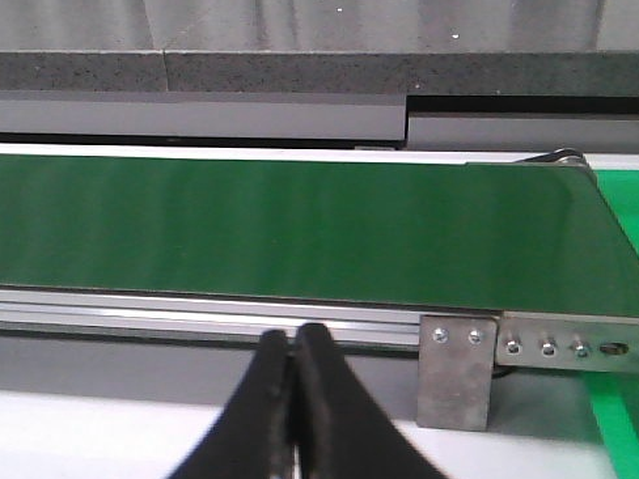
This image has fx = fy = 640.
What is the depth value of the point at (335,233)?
34.9 centimeters.

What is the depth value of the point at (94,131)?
62.9 centimeters.

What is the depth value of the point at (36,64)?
58.7 centimeters.

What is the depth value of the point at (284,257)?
33.0 centimeters.

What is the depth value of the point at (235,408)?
8.6 centimeters.

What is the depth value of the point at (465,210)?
36.7 centimeters.

